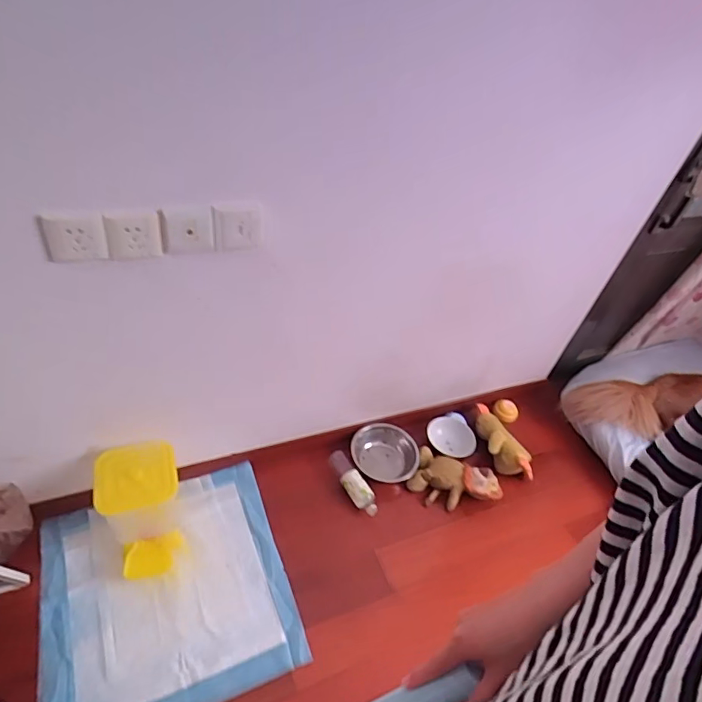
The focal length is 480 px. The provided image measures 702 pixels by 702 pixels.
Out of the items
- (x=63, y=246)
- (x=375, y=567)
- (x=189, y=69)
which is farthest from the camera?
(x=375, y=567)

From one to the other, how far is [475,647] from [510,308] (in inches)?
51.92

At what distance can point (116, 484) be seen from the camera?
1112 mm

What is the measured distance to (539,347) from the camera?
1796 mm

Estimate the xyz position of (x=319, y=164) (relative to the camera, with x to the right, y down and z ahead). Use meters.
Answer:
(-0.054, -0.322, 0.830)

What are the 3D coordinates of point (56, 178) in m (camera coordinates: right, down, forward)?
(-0.441, -0.259, 0.720)

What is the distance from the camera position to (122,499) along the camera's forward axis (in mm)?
1110

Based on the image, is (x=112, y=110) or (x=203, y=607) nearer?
(x=112, y=110)

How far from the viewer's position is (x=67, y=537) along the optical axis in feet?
4.161

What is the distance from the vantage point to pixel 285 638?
117.6 cm

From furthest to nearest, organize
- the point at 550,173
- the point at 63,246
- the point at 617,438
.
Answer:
1. the point at 617,438
2. the point at 550,173
3. the point at 63,246

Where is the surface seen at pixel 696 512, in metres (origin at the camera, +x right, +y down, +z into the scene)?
(0.185, 0.087, 0.258)

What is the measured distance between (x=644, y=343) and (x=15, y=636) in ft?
7.833

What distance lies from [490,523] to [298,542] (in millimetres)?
594

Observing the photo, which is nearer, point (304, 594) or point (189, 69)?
point (189, 69)

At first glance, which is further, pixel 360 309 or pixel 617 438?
pixel 617 438

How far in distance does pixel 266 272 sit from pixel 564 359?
1.360m

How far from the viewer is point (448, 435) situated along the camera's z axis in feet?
5.467

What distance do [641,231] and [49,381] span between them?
1726 millimetres

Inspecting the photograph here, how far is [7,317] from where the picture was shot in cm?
89.7

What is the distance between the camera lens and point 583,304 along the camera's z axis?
1.704m

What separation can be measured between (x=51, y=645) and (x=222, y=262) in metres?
0.969

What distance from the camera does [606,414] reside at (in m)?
1.732
